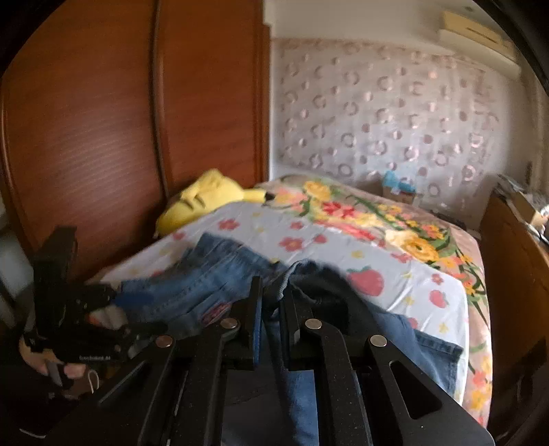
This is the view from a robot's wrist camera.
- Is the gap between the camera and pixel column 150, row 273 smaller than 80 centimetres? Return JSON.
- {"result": true}
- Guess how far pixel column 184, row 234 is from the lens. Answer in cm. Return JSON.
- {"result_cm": 47.3}
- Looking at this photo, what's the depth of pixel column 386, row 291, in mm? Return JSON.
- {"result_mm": 328}
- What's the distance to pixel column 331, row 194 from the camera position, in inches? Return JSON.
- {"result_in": 51.5}
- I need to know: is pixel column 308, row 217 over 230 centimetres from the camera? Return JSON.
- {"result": false}
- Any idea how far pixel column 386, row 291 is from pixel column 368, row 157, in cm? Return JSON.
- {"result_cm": 179.8}
